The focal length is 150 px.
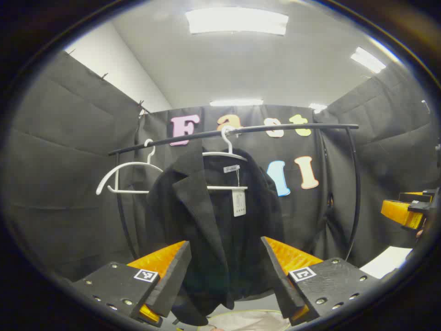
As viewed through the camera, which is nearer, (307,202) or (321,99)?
(307,202)

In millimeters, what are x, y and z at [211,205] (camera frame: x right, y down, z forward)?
(-18, 87, 275)

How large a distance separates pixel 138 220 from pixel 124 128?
3.030 feet

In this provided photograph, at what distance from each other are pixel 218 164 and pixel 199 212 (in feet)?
0.605

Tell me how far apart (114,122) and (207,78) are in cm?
189.5

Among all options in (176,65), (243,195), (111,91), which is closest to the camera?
(243,195)

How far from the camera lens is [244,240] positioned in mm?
372

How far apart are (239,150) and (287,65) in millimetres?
2453

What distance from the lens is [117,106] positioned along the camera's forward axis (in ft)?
3.174

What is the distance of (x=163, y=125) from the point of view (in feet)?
4.202

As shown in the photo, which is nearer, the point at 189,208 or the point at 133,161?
the point at 189,208

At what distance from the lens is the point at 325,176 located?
89.0 centimetres

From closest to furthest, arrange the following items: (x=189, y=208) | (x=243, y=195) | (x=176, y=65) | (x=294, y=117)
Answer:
(x=189, y=208)
(x=243, y=195)
(x=294, y=117)
(x=176, y=65)

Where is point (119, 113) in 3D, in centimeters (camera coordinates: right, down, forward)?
(-88.8, -51.5, 99.1)

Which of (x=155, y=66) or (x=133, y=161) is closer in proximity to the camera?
(x=133, y=161)

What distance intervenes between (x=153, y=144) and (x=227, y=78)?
241.2 cm

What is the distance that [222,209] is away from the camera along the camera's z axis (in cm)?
38.2

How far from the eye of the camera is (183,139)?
45.1 centimetres

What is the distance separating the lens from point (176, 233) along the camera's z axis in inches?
10.30

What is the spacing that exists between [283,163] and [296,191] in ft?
0.887

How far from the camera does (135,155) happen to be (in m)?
1.148

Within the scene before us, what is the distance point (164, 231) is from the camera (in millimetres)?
255

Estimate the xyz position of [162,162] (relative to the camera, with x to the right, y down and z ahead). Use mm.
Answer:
(-479, -33, 1147)
